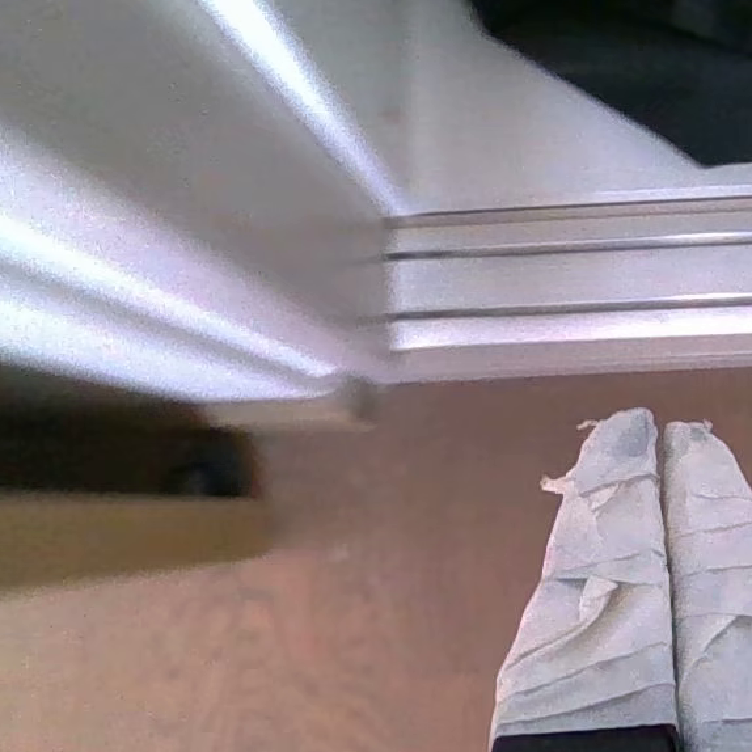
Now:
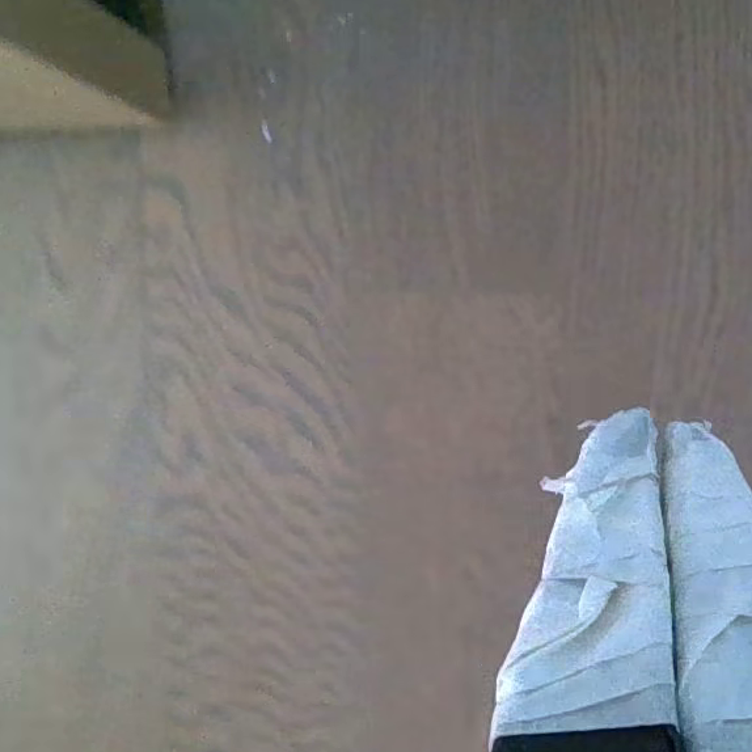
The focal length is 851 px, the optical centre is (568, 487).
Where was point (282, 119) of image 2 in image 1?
[352, 544]
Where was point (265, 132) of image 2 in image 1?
[338, 554]
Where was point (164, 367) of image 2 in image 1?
[254, 742]
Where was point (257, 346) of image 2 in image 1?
[332, 723]
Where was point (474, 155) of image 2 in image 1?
[508, 565]
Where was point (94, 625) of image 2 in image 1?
out of view
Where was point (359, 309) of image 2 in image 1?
[417, 691]
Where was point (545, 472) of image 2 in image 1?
out of view
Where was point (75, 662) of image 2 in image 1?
out of view
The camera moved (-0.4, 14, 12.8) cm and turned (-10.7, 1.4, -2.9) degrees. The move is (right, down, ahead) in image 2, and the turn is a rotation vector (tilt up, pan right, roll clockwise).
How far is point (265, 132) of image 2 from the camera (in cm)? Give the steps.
Match in image 1: (338, 554)
Lens distortion: small
Corrected for the turn = (338, 554) rotated by (10.7, -1.4, 2.9) degrees = (315, 382)
Shift in y = 382 - 132 = 250 px
Pixels from centre = 382 - 487 = -105 px
Depth = (focal length · move down - pixels from centre · move ahead) / shift = (851 · 14 - (-105) · 12.8) / 250 = (11914 - (-1344)) / 250 = 13258 / 250 = 53.0 cm
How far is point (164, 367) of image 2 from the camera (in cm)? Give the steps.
Match in image 1: (254, 742)
Lens distortion: small
Corrected for the turn = (254, 742) rotated by (10.7, -1.4, 2.9) degrees = (233, 562)
Shift in y = 562 - 367 = 195 px
Pixels from centre = 562 - 487 = 75 px
Depth = (focal length · move down - pixels from centre · move ahead) / shift = (851 · 14 - 75 · 12.8) / 195 = (11914 - 960) / 195 = 10954 / 195 = 56.2 cm
